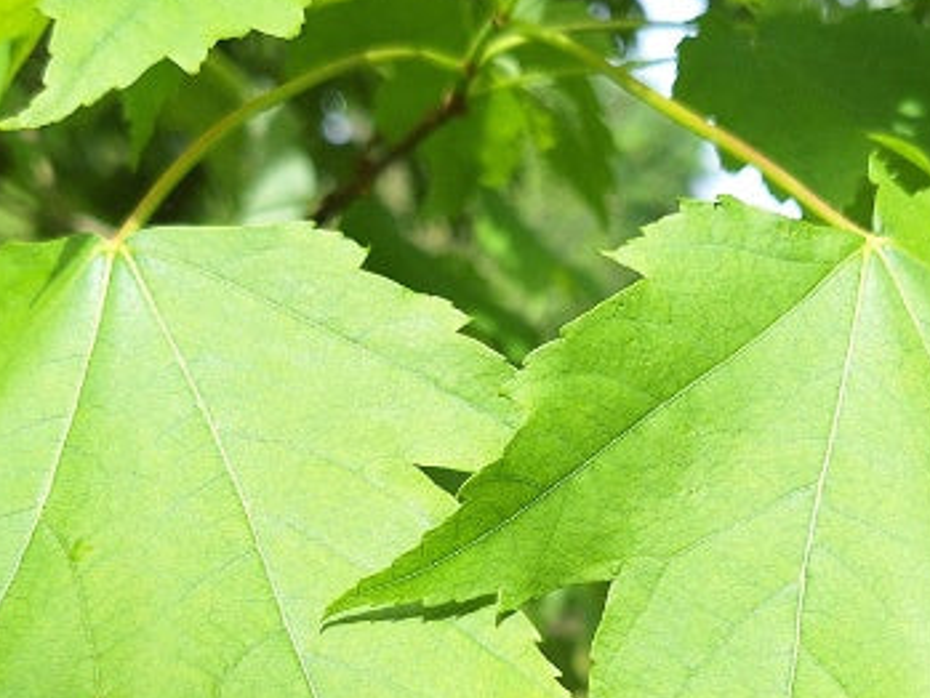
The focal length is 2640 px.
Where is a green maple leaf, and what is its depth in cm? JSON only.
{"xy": [923, 598], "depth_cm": 23.4}
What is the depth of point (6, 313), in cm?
24.5
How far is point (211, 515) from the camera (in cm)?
23.2
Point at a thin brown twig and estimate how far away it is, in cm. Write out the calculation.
Pixel: (390, 153)
Opposite edges: (313, 219), (472, 78)
Size in the image = sqrt((472 - 313)^2 + (219 - 78)^2) = 213 px
Actual size ≈ 2.3 cm
Depth = focal length * actual size / size in the image = 2640 * 2.3 / 213 = 28.5 cm
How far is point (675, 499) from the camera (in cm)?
23.2
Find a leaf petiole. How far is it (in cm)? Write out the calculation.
Pixel: (259, 110)
Opposite edges: (113, 235), (427, 46)
Size in the image = sqrt((427 - 113)^2 + (235 - 46)^2) = 366 px
Actual size ≈ 3.6 cm
Depth = focal length * actual size / size in the image = 2640 * 3.6 / 366 = 26.0 cm
